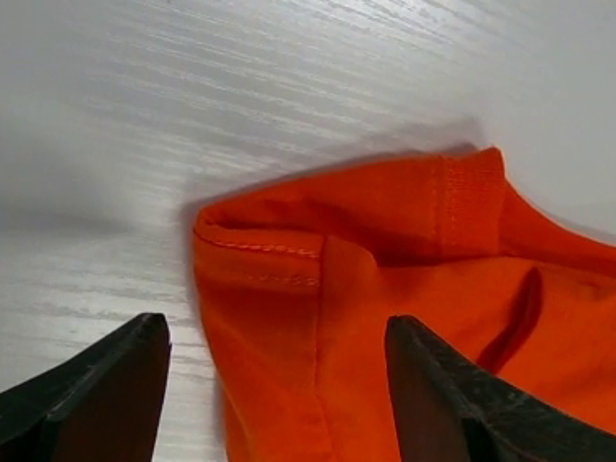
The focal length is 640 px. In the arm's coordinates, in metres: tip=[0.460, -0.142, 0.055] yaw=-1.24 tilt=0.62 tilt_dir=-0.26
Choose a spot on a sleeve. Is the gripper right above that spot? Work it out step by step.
Sleeve: pixel (312, 330)
Spot straight below the gripper: (249, 294)
Gap right in the picture ≈ 0.014 m
Gap up in the picture ≈ -0.010 m
Picture right, in the arm's axes = (cos(yaw), sin(yaw)) = (cos(-1.24), sin(-1.24)) = (0.325, -0.946)
Picture up, in the arm's axes = (-sin(yaw), cos(yaw)) = (0.946, 0.325)
Move = gap right × picture right + gap up × picture up = 0.014 × (0.325, -0.946) + (-0.010) × (0.946, 0.325) = (-0.005, -0.016) m
Goal = tip + move = (0.460, -0.142) + (-0.005, -0.016) = (0.455, -0.158) m
Length of the move = √((-0.005)² + (-0.016)²) = 0.017 m
Lined up (within 0.02 m)? 0.017 < 0.02, so yes
